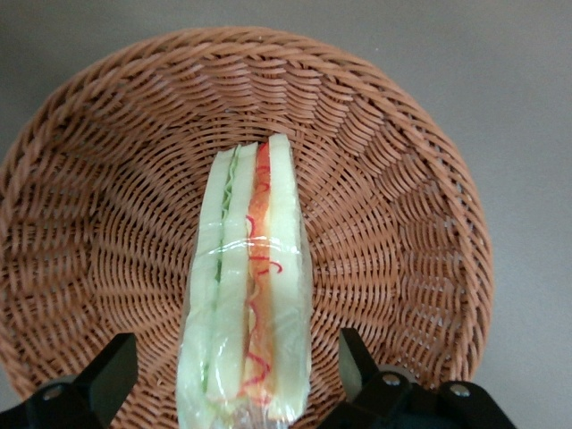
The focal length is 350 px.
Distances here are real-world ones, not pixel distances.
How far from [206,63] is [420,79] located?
0.462 feet

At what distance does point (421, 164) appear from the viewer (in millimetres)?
189

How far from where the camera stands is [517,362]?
26.0 centimetres

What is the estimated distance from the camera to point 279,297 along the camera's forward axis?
0.144 metres

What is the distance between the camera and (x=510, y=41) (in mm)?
227

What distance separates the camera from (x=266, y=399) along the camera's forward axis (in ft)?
0.411

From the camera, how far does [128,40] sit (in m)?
0.229

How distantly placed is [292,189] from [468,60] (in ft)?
0.513

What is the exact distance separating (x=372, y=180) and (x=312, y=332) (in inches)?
4.44

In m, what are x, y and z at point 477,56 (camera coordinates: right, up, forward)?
(0.126, 0.108, 0.229)

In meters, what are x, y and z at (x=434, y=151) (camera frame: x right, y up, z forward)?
(0.077, 0.036, 0.182)

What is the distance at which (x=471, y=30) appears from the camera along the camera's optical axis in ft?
0.743

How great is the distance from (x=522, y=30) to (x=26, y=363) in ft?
1.247

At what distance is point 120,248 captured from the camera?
0.236 meters

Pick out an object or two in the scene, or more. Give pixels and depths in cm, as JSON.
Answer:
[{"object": "sandwich", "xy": [237, 380], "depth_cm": 12.7}]

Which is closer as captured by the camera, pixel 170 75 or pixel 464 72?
pixel 170 75

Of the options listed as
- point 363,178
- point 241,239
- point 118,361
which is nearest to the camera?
point 118,361

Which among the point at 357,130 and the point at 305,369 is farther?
the point at 357,130
